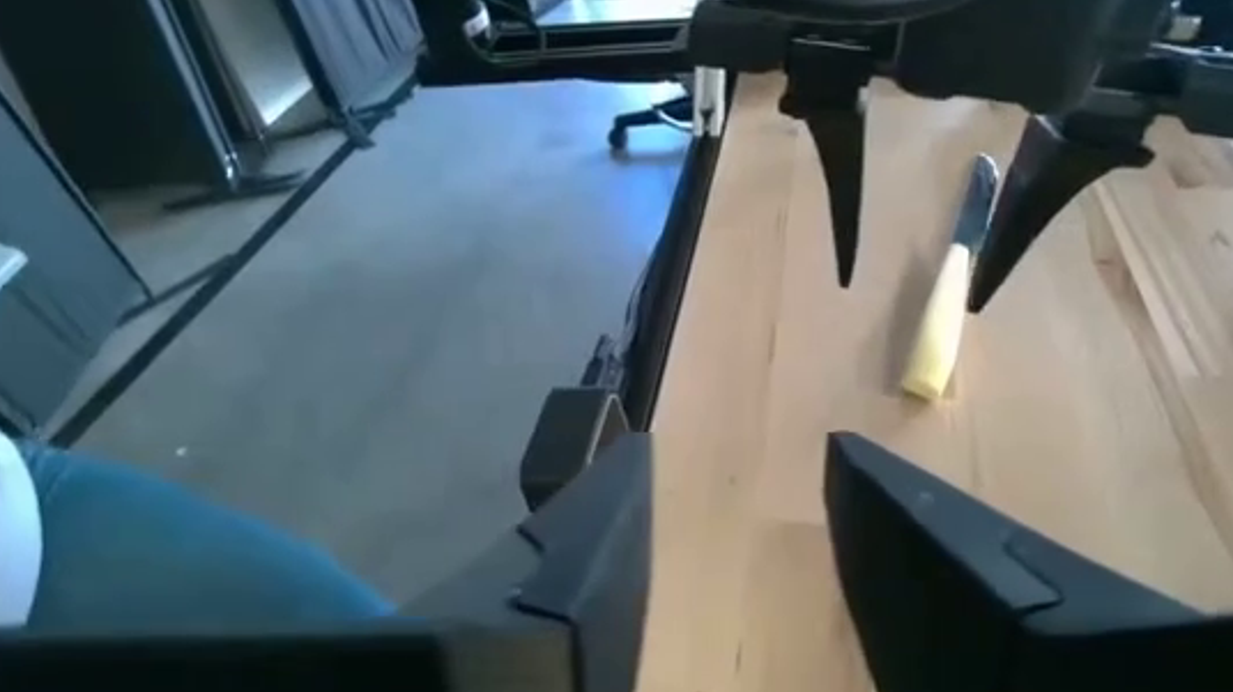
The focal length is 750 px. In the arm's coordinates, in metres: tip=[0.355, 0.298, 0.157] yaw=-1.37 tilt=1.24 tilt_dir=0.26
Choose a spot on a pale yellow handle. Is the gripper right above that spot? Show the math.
Pale yellow handle: pixel (937, 339)
Spot straight below the gripper: below the picture
Offset right in the picture ≈ 0.083 m
Offset up in the picture ≈ 0.186 m
Picture right, in the arm's axes = (cos(yaw), sin(yaw)) = (cos(-1.37), sin(-1.37)) = (0.199, -0.980)
Picture up, in the arm's axes = (-sin(yaw), cos(yaw)) = (0.980, 0.199)
Move = offset right · picture right + offset up · picture up = 0.083 · (0.199, -0.980) + 0.186 · (0.980, 0.199) = (0.199, -0.044) m
New position = tip + move = (0.355, 0.298) + (0.199, -0.044) = (0.554, 0.254) m
Length of the move = √(0.199² + (-0.044)²) = 0.204 m
Lined up (within 0.02 m)? 0.204 ≥ 0.02, so no
